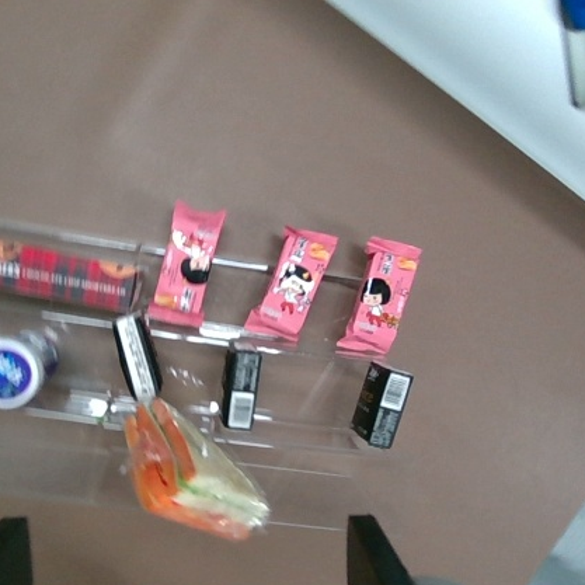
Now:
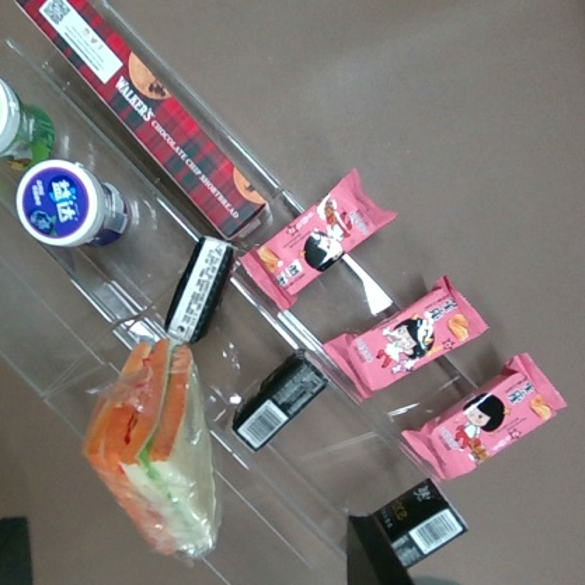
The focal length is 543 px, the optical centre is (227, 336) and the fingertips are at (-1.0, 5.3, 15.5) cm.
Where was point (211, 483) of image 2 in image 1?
[237, 471]
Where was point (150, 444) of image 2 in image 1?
[179, 473]
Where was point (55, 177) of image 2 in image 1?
out of view
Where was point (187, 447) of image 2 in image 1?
[202, 459]
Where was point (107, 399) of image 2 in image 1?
[133, 468]
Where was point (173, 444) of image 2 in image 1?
[192, 463]
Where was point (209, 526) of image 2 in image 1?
[256, 498]
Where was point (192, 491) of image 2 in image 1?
[227, 483]
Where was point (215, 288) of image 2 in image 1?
[146, 348]
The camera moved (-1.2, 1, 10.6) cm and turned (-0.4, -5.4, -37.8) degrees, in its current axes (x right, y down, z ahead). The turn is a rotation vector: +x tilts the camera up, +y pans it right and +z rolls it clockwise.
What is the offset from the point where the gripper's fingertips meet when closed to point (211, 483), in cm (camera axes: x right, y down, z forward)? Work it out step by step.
In image 1: (237, 471)
Lens distortion: small
Corrected for the turn = (237, 471) rotated by (0.4, 5.4, 37.8) degrees = (201, 461)
Parallax in y = 461 - 483 = -22 px
Pixels from centre = 461 - 336 = 125 px
Depth = (focal length × move down - pixels from centre × move ahead) / parallax = (543 × 1 - 125 × 10.6) / (-22) = (543 - 1325) / (-22) = -782 / (-22) = 35.5 cm
Right of the camera = (x - centre x) × depth / focal length = (211 - 227) × 35.5 / 543 = -1.0 cm
Down from the camera = (y - centre y) × depth / focal length = (483 - 336) × 35.5 / 543 = 9.6 cm
Offset = (right, down, depth) - fingertips = (-1.0, 9.6, 35.5) - (-1.0, 5.3, 15.5) = (0.0, 4.3, 20.0) cm
Is that point where the fingertips would close? no
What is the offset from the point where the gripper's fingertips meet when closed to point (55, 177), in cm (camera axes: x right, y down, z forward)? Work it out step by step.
In image 1: out of view, so can't triangulate
Depth ≈ 34.6 cm
Right of the camera ≈ -11.1 cm
Down from the camera ≈ -10.2 cm
Offset = (right, down, depth) - fingertips = (-11.1, -10.2, 34.6) - (-1.0, 5.3, 15.5) = (-10.1, -15.5, 19.1) cm
Is that point where the fingertips would close? no
